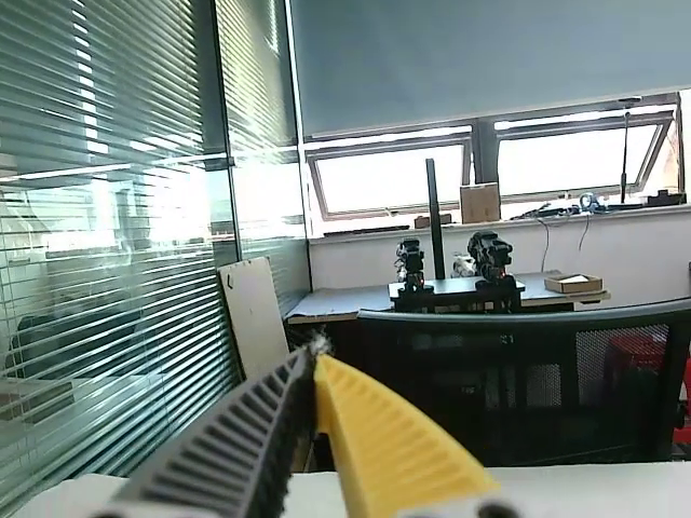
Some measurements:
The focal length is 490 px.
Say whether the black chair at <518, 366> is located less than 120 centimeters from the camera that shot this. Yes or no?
yes

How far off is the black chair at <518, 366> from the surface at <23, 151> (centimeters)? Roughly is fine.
71 centimeters

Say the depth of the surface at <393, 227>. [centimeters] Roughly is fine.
207 centimeters

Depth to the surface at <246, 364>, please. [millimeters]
1129 millimeters

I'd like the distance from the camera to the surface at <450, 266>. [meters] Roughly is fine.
1.88 meters

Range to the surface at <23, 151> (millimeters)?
618 millimeters

